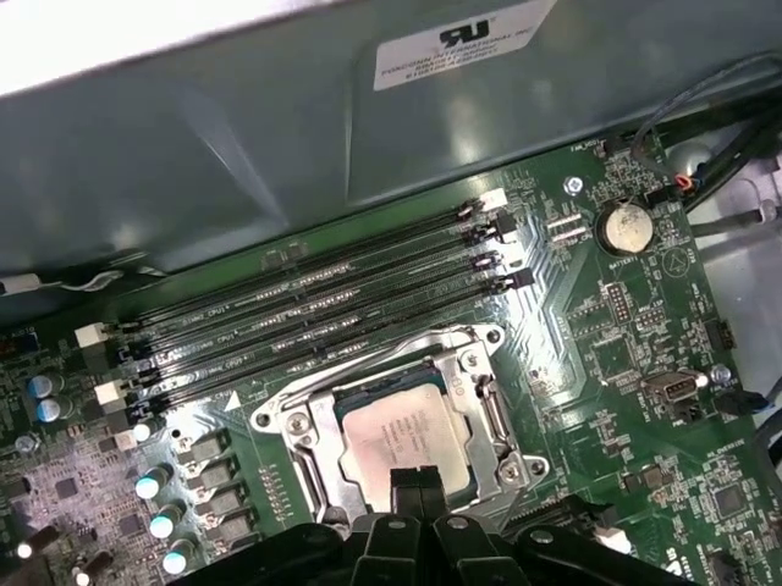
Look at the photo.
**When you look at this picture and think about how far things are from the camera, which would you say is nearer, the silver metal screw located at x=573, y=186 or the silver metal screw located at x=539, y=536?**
the silver metal screw located at x=539, y=536

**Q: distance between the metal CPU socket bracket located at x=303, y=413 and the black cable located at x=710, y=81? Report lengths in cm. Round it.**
approximately 18 cm

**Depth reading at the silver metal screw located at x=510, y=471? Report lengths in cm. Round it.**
approximately 19 cm

